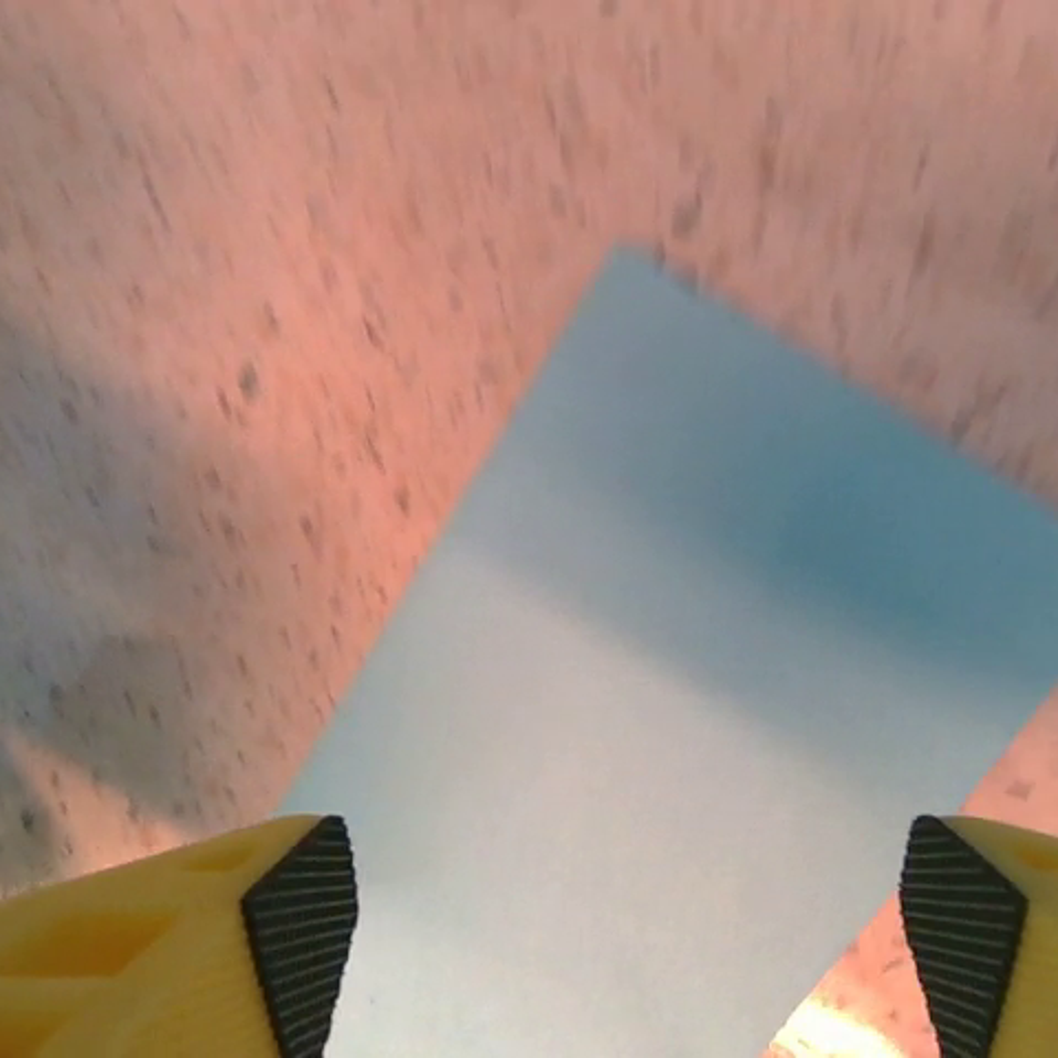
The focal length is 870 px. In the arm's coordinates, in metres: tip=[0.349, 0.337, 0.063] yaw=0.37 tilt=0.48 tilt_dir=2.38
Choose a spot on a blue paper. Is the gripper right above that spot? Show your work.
Blue paper: pixel (728, 627)
Spot straight below the gripper: (696, 737)
Offset right in the image ≈ 0.006 m
Offset up in the image ≈ 0.019 m
Image right, in the arm's axes = (cos(yaw), sin(yaw)) = (cos(0.37), sin(0.37)) = (0.932, 0.362)
Image up, in the arm's axes = (-sin(yaw), cos(yaw)) = (-0.362, 0.932)
Move = offset right × image right + offset up × image up = 0.006 × (0.932, 0.362) + 0.019 × (-0.362, 0.932) = (-0.001, 0.020) m
Target = tip + move = (0.349, 0.337) + (-0.001, 0.020) = (0.348, 0.357) m
Length of the move = √((-0.001)² + 0.020²) = 0.02002 m
Lined up (within 0.02 m)? 0.02002 ≥ 0.02, so no
